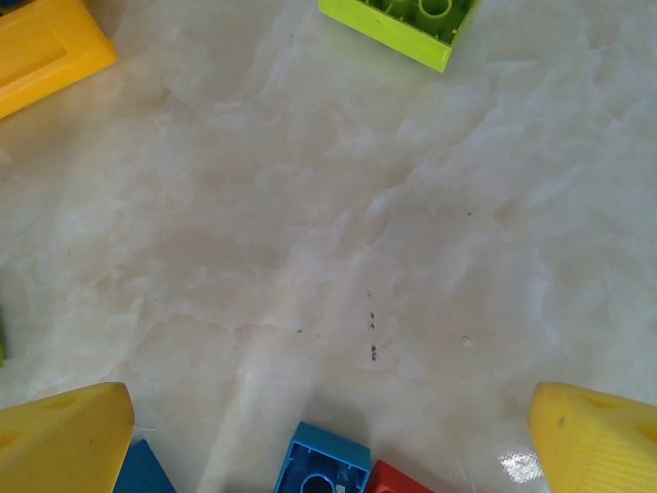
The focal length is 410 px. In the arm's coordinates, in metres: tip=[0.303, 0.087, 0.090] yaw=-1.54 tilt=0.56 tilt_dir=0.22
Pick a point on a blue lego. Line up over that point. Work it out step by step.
Blue lego: at (324, 462)
Where the gripper would land: (351, 350)
Error right in the picture ≈ -0.009 m
Error up in the picture ≈ -0.041 m
Picture right, in the arm's axes = (cos(yaw), sin(yaw)) = (cos(-1.54), sin(-1.54)) = (0.031, -1.000)
Picture up, in the arm's axes = (-sin(yaw), cos(yaw)) = (1.000, 0.031)
Move = error right × picture right + error up × picture up = -0.009 × (0.031, -1.000) + (-0.041) × (1.000, 0.031) = (-0.041, 0.008) m
Goal = tip + move = (0.303, 0.087) + (-0.041, 0.008) = (0.262, 0.095) m
Distance to move = √((-0.041)² + 0.008²) = 0.042 m
Lined up already (within 0.02 m)? 0.042 ≥ 0.02, so no
